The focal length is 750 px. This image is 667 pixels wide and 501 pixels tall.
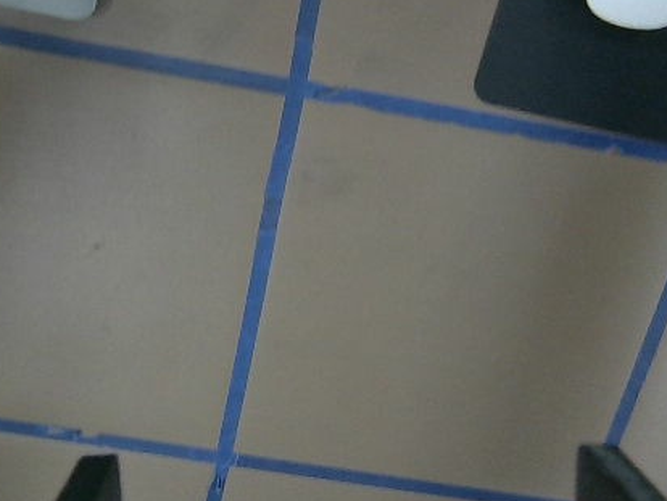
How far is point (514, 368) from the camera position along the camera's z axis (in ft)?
1.534

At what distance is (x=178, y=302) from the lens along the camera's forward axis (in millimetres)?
436

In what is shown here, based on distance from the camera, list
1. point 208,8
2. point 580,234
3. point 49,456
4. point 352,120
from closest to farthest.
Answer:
point 208,8, point 352,120, point 580,234, point 49,456

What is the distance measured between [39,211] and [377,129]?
193mm

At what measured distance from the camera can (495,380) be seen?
470mm

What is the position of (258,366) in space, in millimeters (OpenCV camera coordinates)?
(-45, 70, 455)

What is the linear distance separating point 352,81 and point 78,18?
0.473 feet

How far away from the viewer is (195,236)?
0.421 metres

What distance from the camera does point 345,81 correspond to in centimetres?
39.4

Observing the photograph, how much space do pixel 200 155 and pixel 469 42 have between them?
0.155 meters

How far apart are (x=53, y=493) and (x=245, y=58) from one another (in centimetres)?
30.4

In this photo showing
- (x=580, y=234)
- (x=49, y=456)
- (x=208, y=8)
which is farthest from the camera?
(x=49, y=456)

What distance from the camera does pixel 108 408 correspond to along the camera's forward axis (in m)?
0.460

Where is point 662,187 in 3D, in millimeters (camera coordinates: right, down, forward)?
(184, -36, 429)

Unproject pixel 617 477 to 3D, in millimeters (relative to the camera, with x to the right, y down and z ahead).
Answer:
(49, 39, 136)

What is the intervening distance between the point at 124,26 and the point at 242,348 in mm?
197

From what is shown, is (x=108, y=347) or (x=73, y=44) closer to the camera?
(x=73, y=44)

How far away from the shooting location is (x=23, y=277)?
16.67 inches

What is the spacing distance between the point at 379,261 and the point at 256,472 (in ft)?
0.530

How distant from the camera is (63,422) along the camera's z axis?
461 mm

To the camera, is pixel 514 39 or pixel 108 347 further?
pixel 108 347

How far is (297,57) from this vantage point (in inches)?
15.24
